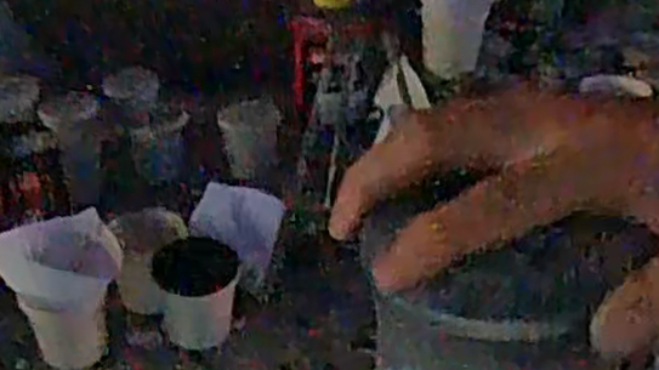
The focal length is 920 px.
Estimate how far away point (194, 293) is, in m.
0.789
